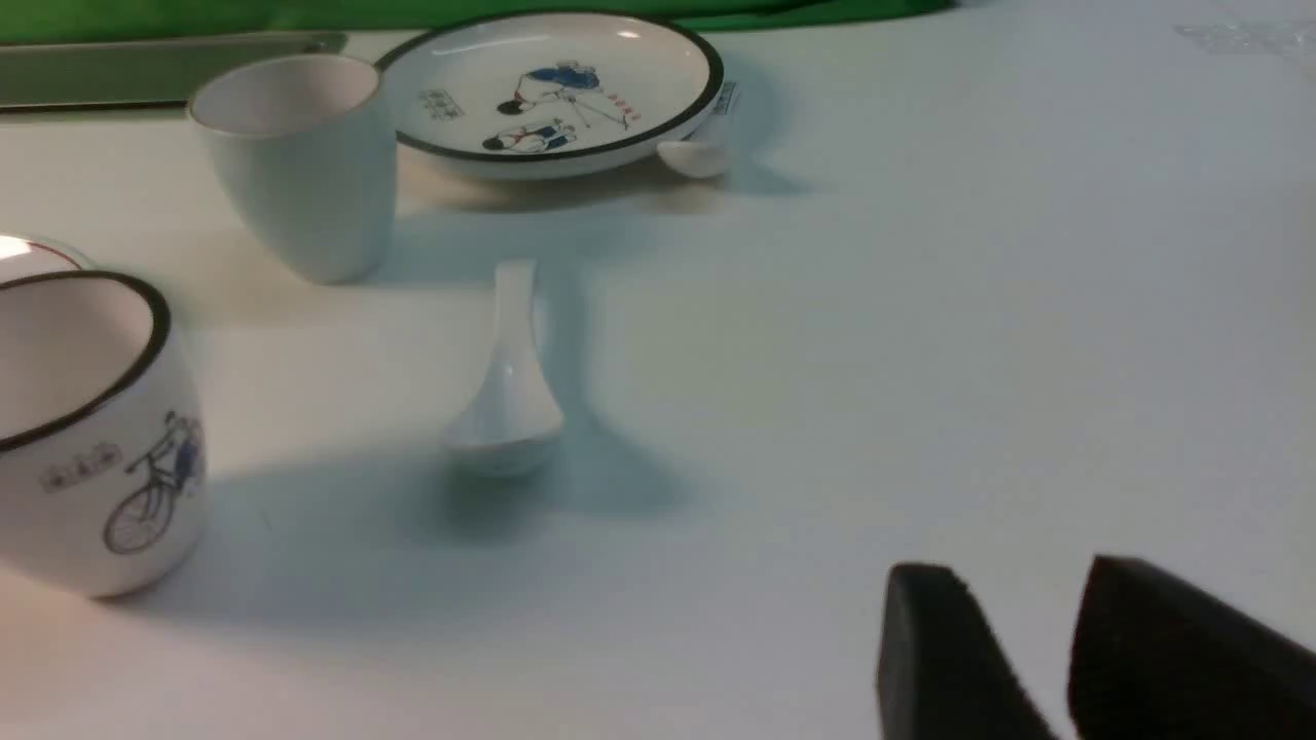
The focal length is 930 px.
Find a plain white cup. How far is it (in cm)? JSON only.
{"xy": [298, 164], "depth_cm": 34.5}
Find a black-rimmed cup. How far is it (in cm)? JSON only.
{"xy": [82, 432], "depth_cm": 22.0}
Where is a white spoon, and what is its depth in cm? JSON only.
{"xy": [509, 380], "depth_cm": 34.3}
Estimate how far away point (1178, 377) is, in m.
0.34
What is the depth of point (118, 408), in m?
0.23
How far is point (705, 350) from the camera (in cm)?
35.4
